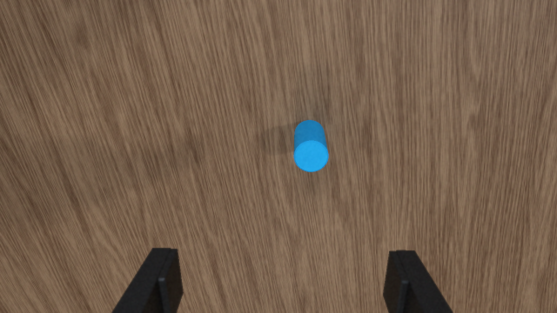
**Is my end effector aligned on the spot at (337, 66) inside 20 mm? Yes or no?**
no

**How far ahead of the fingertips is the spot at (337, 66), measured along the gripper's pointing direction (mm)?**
~170 mm

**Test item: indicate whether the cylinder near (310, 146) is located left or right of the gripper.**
right

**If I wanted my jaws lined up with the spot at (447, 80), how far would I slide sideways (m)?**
right: 0.117 m

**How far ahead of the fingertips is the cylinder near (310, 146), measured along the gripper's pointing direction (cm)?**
~12.6 cm

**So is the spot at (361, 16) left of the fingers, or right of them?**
right

